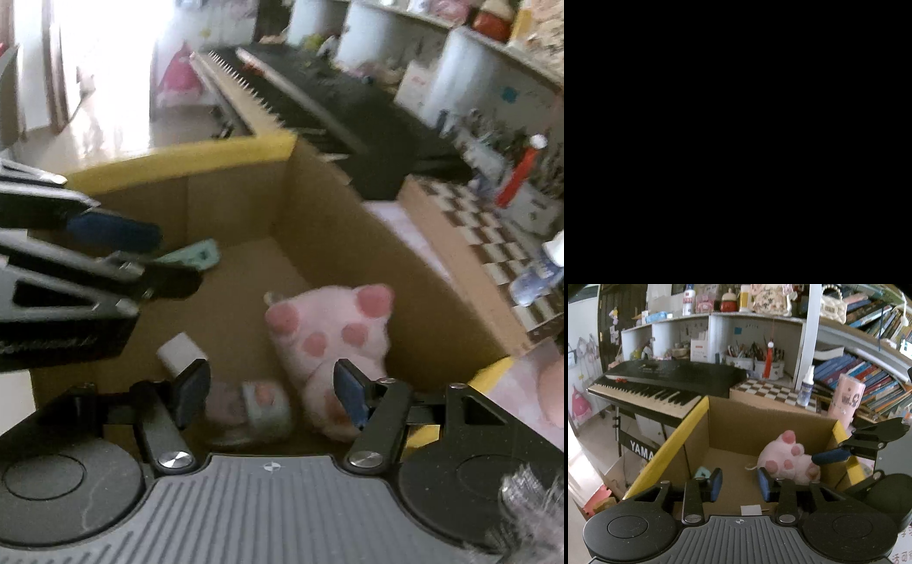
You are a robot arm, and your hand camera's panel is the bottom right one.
From where the picture was taken, the open cardboard box at (740, 422) is about 27.7 cm away.
From where the picture was taken, the surface at (660, 459) is about 15.0 cm away.
The actual distance between the open cardboard box at (740, 422) and the surface at (642, 367) is close to 72.0 cm.
The surface at (642, 367) lies at roughly 67.3 cm from the camera.
From the lens, the surface at (615, 386) is about 56.9 cm away.
The surface at (672, 398) lies at roughly 47.6 cm from the camera.
The camera sees the surface at (870, 389) at a depth of 47.6 cm.
The camera depth at the surface at (676, 312) is 63.5 cm.
